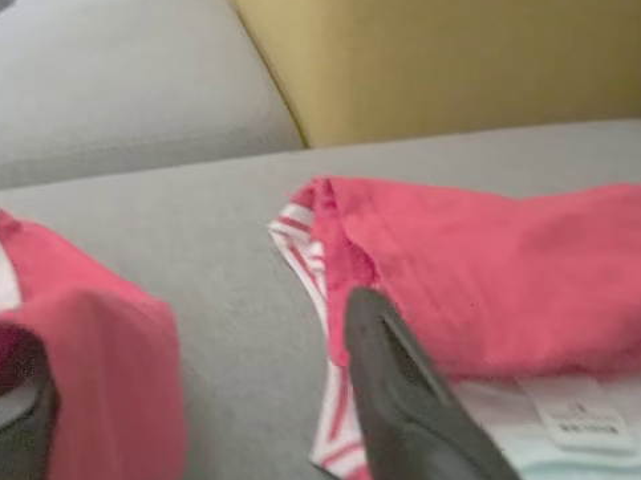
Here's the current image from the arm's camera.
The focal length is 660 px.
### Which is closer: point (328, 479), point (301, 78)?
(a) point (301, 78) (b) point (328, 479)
b

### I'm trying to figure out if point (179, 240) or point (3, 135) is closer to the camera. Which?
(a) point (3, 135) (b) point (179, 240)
b

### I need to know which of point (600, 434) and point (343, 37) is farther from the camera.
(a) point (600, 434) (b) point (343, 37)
b

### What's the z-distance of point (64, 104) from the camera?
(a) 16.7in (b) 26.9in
b

